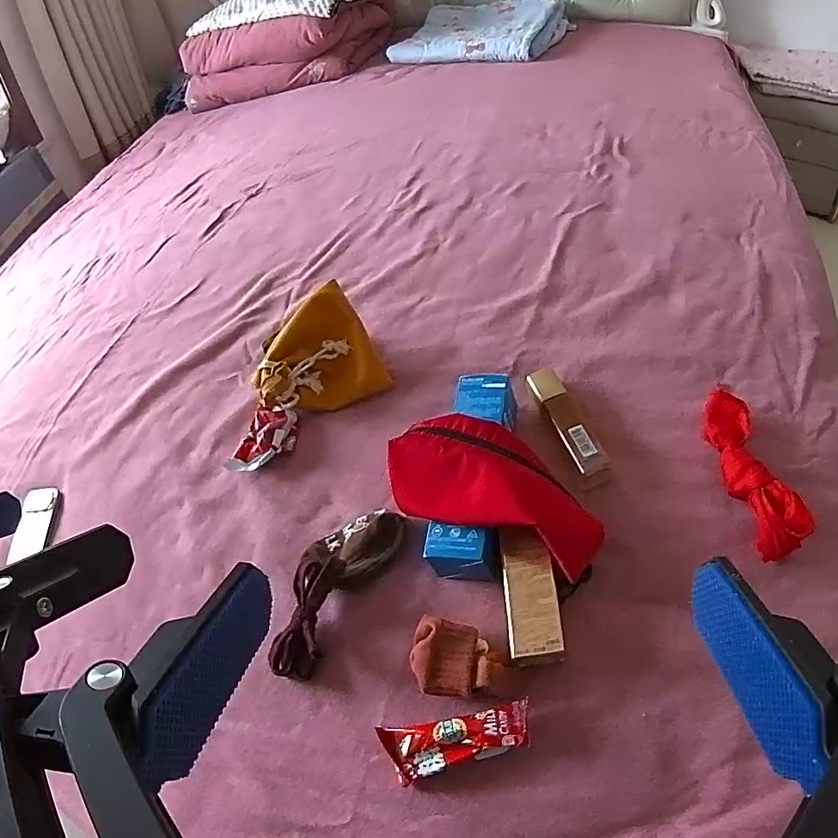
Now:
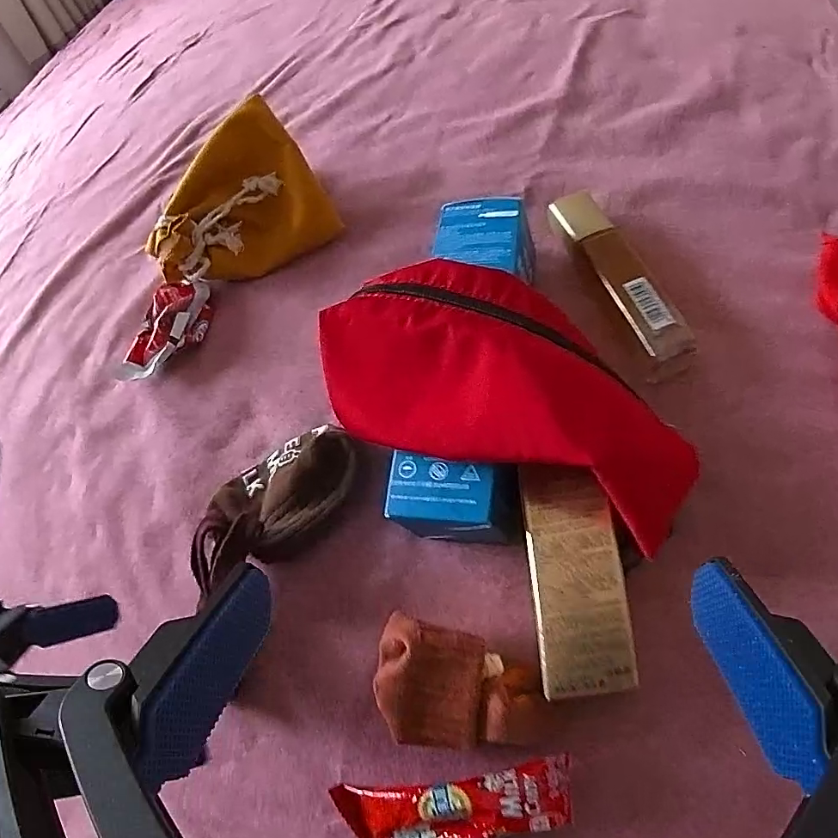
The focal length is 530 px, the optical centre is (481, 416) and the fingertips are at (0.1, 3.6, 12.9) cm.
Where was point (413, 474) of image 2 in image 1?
[440, 534]
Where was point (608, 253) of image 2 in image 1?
[561, 410]
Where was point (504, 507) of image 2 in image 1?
[491, 555]
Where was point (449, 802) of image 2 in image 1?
[453, 727]
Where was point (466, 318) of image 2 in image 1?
[473, 449]
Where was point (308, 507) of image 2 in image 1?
[372, 557]
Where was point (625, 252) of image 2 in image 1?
[571, 409]
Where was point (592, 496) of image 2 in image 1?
[540, 548]
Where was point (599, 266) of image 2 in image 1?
[554, 418]
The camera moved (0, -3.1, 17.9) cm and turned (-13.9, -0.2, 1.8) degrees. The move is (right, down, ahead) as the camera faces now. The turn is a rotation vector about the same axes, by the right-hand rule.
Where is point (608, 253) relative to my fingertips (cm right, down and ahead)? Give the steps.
In image 1: (561, 410)
Lens distortion: too large to triangulate
Depth by eye ≈ 27.6 cm
Right of the camera ≈ 7.0 cm
Down from the camera ≈ -9.0 cm
Offset = (right, down, depth) - fingertips = (7.0, -9.0, 27.6) - (0.1, 3.6, 12.9) = (6.9, -12.6, 14.7) cm
Between the fingers? no
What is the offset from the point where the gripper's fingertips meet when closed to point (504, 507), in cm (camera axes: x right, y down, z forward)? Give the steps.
In image 1: (491, 555)
Lens distortion: small
Corrected for the turn = (491, 555) rotated by (13.9, 0.2, -1.8) degrees = (495, 423)
Parallax in y = 423 - 507 = -84 px
Pixels from centre = 423 - 416 = 7 px
Depth = (focal length · move down - pixels from centre · move ahead) / parallax = (530 · (-3.1) - 7 · 17.9) / (-84) = (-1643 - 125.3) / (-84) = -1768.3 / (-84) = 21.1 cm
Right of the camera = (x - centre x) · depth / focal length = (504 - 481) · 21.1 / 530 = 0.9 cm
Down from the camera = (y - centre y) · depth / focal length = (507 - 416) · 21.1 / 530 = 3.6 cm
Offset = (right, down, depth) - fingertips = (0.9, 3.6, 21.1) - (0.1, 3.6, 12.9) = (0.8, 0.0, 8.2) cm
Between the fingers? no
